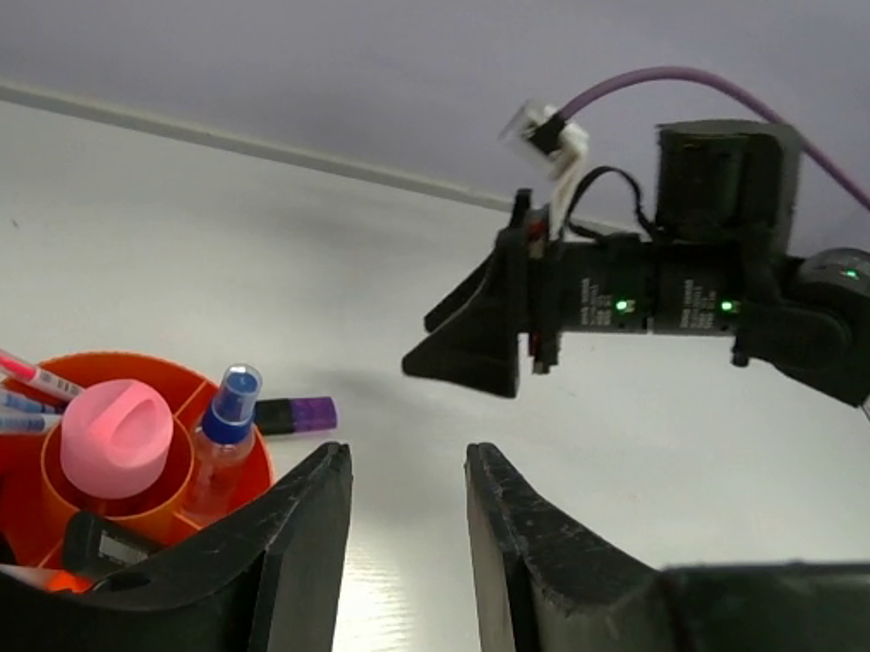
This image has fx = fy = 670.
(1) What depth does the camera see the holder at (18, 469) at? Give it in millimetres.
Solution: 316
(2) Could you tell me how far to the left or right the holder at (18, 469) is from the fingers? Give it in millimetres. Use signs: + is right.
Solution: -190
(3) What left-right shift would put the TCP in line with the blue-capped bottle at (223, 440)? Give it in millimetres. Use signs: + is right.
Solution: -94
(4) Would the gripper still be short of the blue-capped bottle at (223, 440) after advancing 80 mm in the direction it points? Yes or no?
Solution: yes
